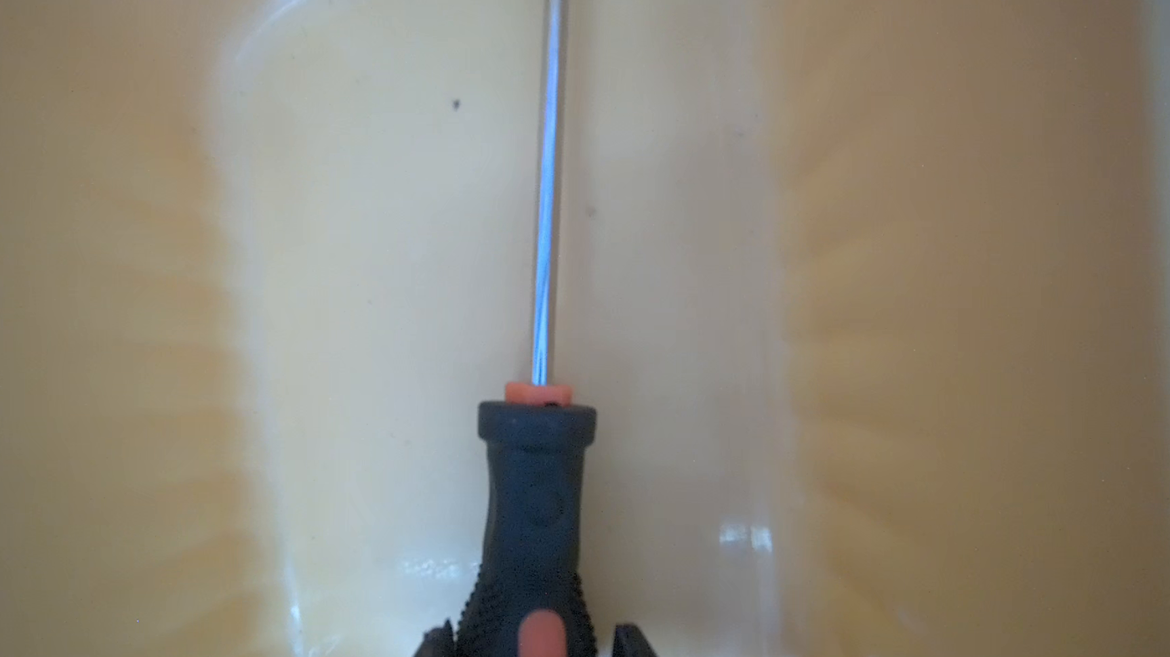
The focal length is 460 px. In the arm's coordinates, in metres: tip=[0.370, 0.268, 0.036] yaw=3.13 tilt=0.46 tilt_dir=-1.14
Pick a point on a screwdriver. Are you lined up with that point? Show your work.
Screwdriver: at (525, 640)
Spot straight below the gripper: (529, 647)
Gap right in the picture ~ 0.002 m
Gap up in the picture ~ 0.010 m
Picture right, in the arm's axes = (cos(yaw), sin(yaw)) = (cos(3.13), sin(3.13)) = (-1.000, 0.012)
Picture up, in the arm's axes = (-sin(yaw), cos(yaw)) = (-0.012, -1.000)
Move = gap right * picture right + gap up * picture up = 0.002 * (-1.000, 0.012) + 0.010 * (-0.012, -1.000) = (-0.002, -0.010) m
Target = tip + move = (0.370, 0.268) + (-0.002, -0.010) = (0.368, 0.258) m
Distance to move = sqrt((-0.002)**2 + (-0.010)**2) = 0.010 m
Lined up (within 0.02 m)? 0.010 < 0.02, so yes
